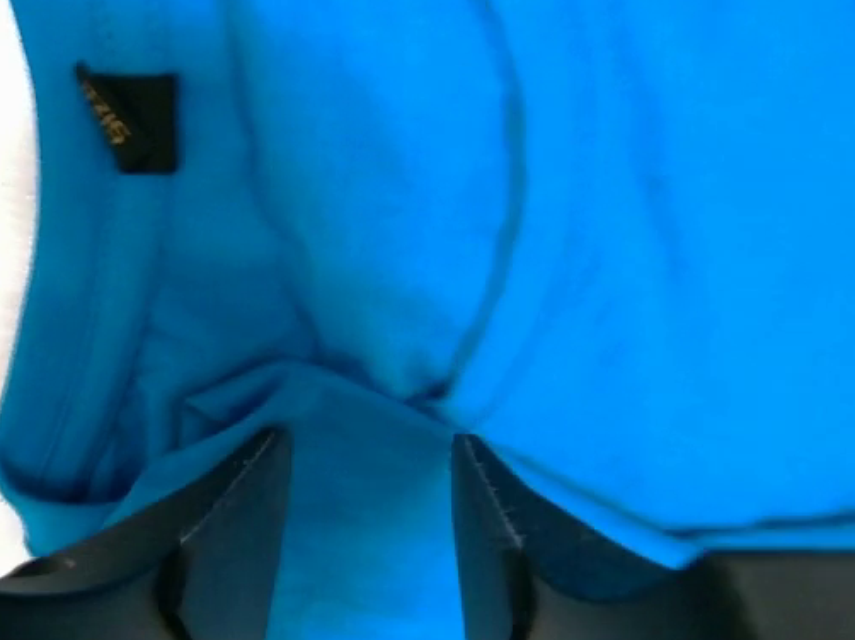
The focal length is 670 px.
How far from the tips of my gripper is the blue t-shirt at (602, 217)?
Roughly 7.5 cm.
